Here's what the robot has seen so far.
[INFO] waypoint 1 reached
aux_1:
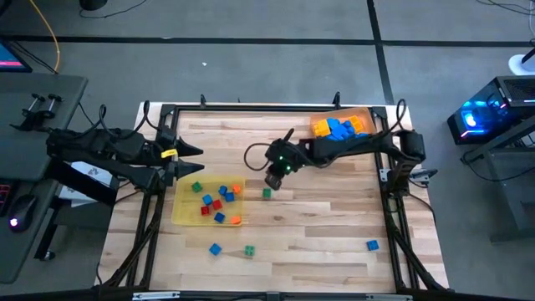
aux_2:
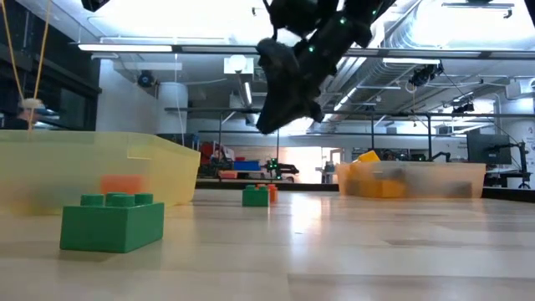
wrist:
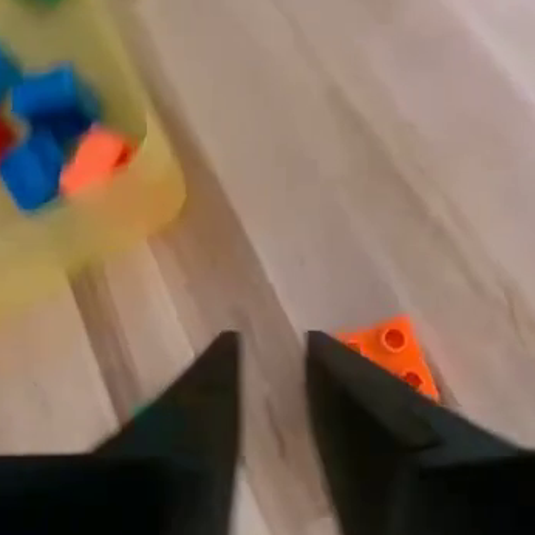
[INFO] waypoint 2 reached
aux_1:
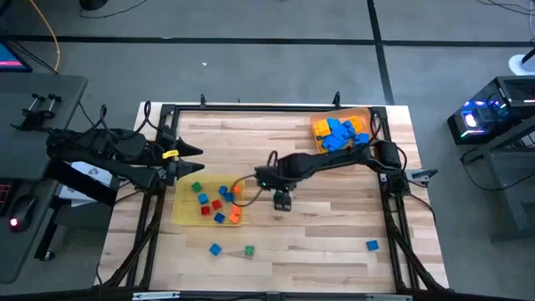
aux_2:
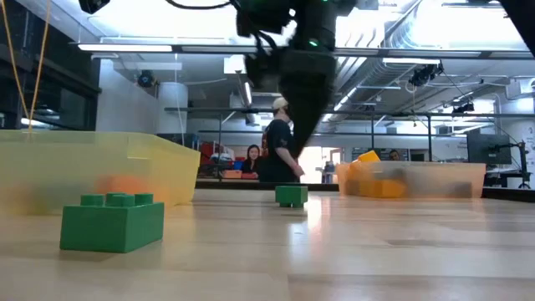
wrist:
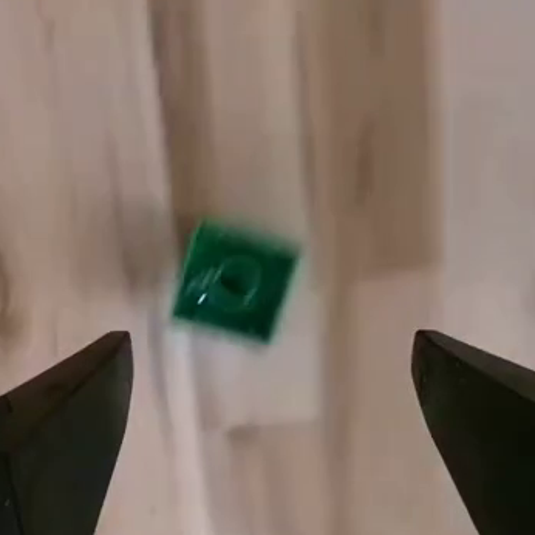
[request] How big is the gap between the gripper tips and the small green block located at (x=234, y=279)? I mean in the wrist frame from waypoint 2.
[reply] I'd put it at 0.042m.
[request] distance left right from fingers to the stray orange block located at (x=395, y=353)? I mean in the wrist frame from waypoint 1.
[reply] 0.051m right to line up with the stray orange block located at (x=395, y=353).
